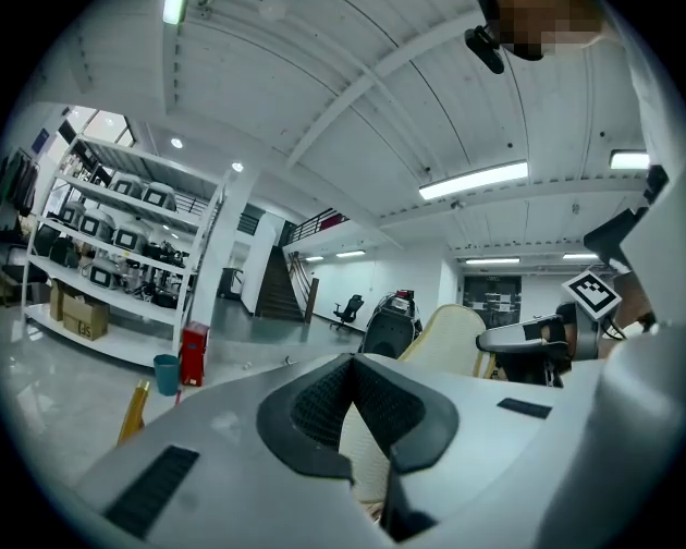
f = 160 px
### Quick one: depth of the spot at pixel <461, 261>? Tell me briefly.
Depth: 4.23 m.

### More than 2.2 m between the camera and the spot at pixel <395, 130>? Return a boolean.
false

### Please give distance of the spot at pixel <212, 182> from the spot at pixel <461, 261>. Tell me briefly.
It's about 5.59 m.

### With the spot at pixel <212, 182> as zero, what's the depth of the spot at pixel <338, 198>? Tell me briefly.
The spot at pixel <338, 198> sits 1.46 m further back.

